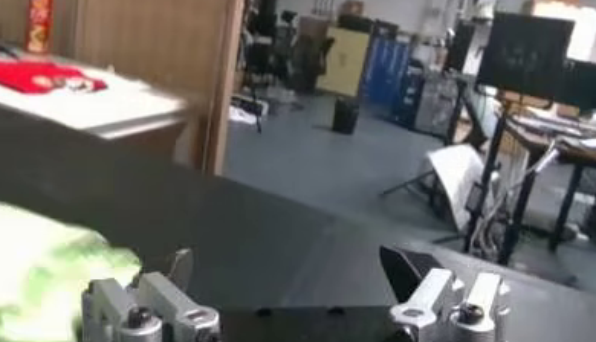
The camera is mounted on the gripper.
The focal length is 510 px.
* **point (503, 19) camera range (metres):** 2.15
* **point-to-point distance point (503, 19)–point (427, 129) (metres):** 4.28
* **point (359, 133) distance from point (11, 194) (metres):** 5.20
